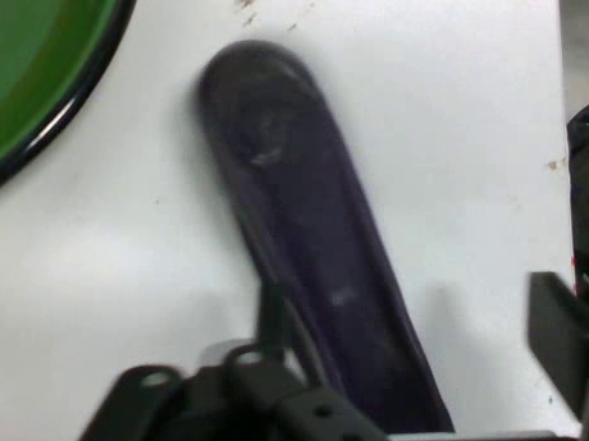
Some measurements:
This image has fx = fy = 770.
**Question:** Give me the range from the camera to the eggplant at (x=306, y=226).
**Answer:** 235 millimetres

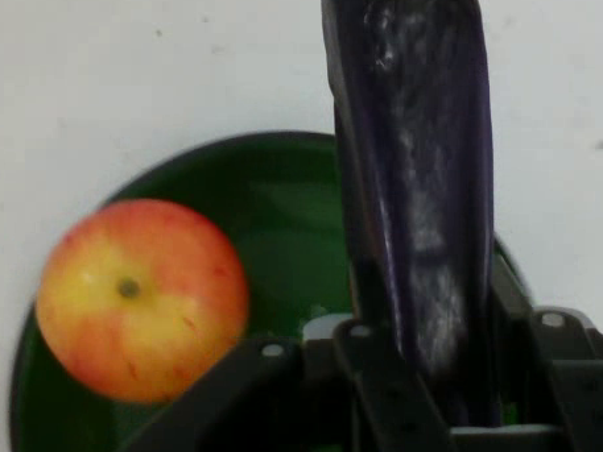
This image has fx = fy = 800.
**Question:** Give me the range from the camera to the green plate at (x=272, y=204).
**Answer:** 368 millimetres

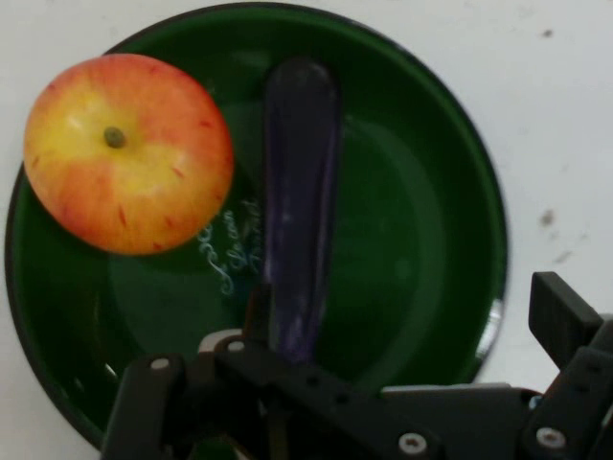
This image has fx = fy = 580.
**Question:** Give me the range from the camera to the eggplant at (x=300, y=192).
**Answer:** 253 millimetres

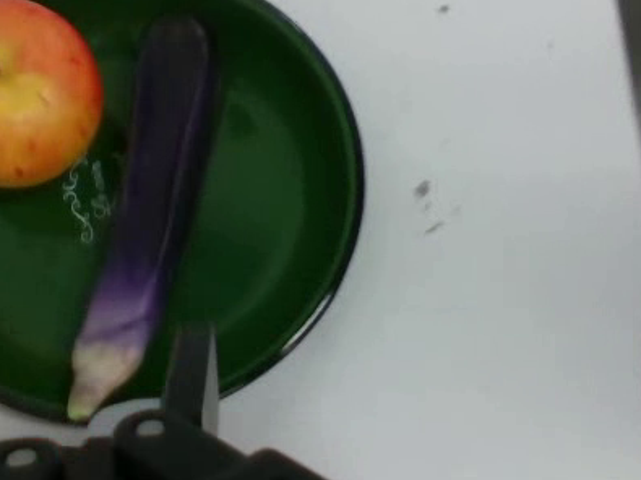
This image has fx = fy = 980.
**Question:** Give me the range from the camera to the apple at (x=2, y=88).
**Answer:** 405 millimetres

